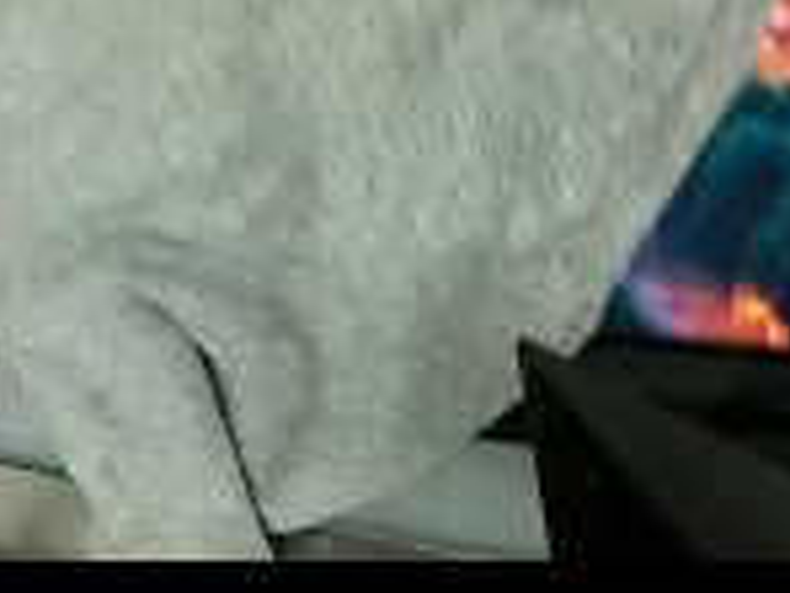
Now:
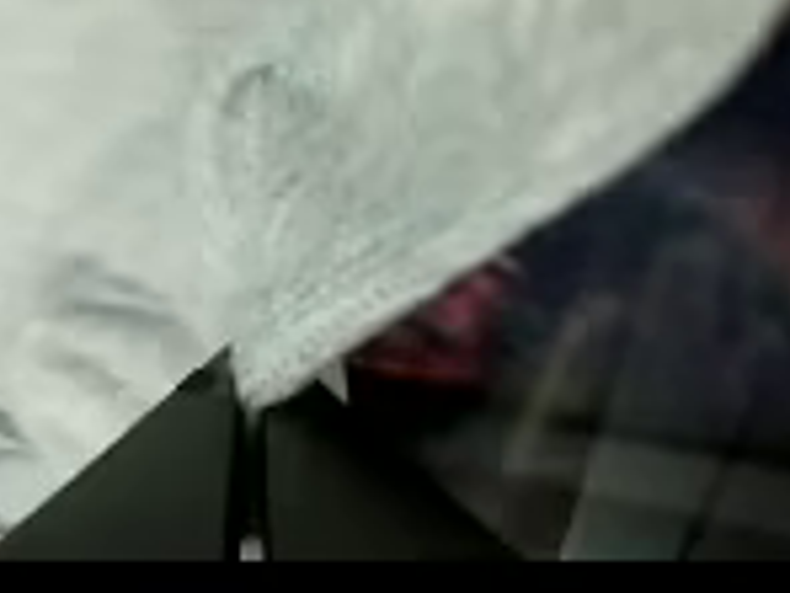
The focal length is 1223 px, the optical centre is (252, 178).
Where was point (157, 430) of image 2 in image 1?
on the gripper
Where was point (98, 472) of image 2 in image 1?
on the gripper
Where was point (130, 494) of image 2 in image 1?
on the gripper
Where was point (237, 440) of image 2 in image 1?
on the gripper
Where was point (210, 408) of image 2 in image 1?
on the gripper
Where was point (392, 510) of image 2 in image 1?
on the gripper
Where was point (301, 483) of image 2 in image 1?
on the gripper
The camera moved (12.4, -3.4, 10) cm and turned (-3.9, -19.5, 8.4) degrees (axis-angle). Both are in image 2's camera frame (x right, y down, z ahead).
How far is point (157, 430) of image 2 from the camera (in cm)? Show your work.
Same point in image 1: it moves with the camera, so can't triangulate
Depth by eye ≈ 15.8 cm
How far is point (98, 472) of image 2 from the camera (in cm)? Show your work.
Same point in image 1: it moves with the camera, so can't triangulate
Depth by eye ≈ 14.5 cm
